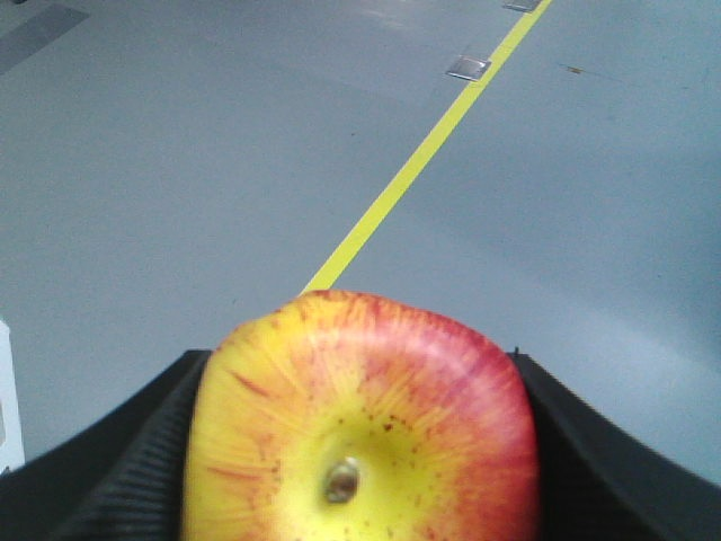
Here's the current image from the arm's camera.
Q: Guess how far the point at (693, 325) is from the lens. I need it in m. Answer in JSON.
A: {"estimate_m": 1.206}
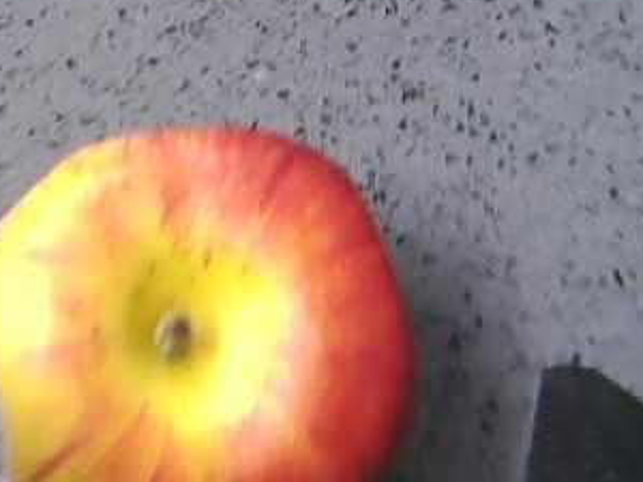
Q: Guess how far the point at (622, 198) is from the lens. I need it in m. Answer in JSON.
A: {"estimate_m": 0.233}
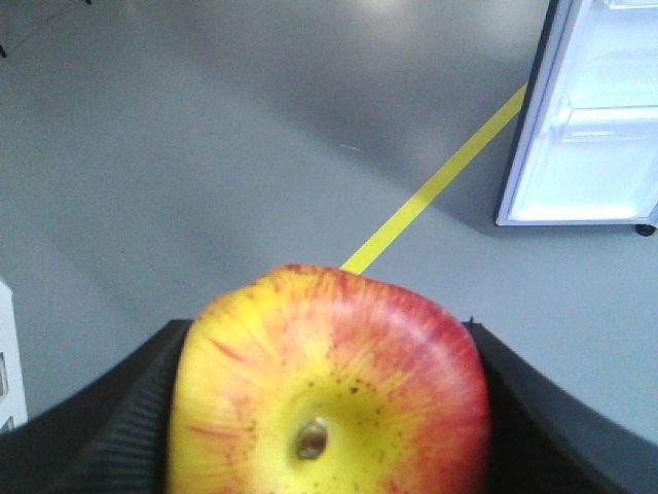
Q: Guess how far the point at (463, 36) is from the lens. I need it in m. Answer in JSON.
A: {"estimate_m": 1.917}
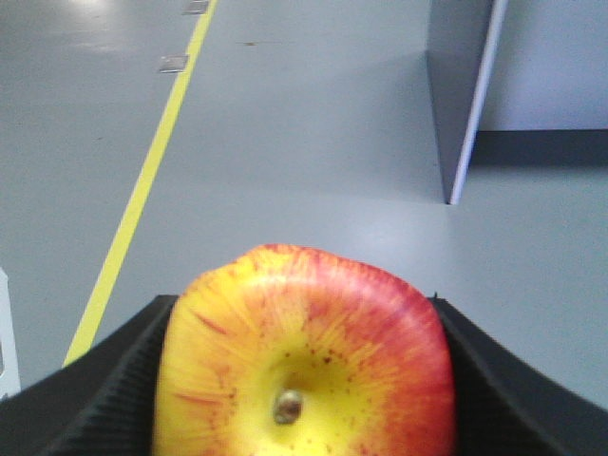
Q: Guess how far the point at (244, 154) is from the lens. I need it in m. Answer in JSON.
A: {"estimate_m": 1.624}
